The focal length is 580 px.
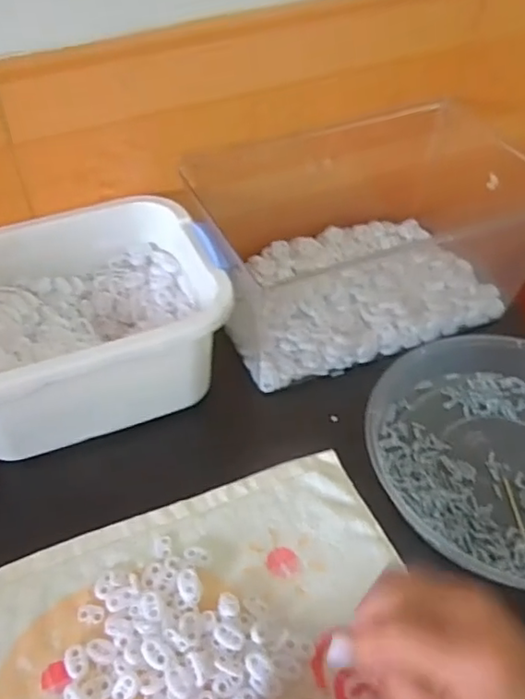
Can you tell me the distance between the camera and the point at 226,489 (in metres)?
0.475

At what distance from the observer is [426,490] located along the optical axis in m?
0.479

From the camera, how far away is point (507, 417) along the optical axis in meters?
0.541

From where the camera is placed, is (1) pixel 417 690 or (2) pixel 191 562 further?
(2) pixel 191 562

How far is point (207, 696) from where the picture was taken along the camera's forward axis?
358mm

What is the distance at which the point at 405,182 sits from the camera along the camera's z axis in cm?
71.0

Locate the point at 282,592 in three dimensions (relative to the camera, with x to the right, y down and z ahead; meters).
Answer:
(0.014, 0.176, 0.413)

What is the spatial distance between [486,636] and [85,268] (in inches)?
18.10

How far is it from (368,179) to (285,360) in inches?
10.03

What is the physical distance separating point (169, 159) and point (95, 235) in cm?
10.0

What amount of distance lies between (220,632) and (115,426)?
208 mm

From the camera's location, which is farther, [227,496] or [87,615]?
[227,496]

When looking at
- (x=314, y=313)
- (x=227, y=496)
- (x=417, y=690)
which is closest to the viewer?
(x=417, y=690)

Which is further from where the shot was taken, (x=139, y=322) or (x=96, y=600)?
(x=139, y=322)

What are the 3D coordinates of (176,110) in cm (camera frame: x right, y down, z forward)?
(-7.8, -21.1, 53.3)

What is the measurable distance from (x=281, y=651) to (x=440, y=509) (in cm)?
17.1

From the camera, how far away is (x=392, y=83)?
60.7cm

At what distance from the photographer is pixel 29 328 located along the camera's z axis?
0.508 meters

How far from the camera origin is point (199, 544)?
0.433 metres

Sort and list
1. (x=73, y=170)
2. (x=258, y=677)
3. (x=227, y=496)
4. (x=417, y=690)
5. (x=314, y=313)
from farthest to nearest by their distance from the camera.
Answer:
(x=314, y=313) → (x=73, y=170) → (x=227, y=496) → (x=258, y=677) → (x=417, y=690)

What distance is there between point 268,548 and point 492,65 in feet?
2.007

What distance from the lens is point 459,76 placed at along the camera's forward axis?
0.664 meters

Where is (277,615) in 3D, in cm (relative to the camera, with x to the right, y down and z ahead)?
(1.0, 18.7, 39.9)
